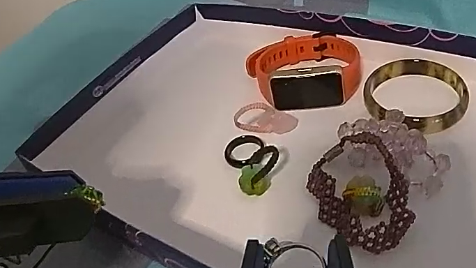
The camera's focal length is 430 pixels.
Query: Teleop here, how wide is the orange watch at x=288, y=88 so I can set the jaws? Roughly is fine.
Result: 6 cm or so.
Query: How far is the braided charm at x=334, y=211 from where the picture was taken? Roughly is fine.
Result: It's about 19 cm away.
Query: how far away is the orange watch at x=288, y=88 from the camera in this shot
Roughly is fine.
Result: Depth: 24 cm.
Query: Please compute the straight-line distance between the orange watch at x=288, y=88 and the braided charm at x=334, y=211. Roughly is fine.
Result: My estimate is 8 cm.
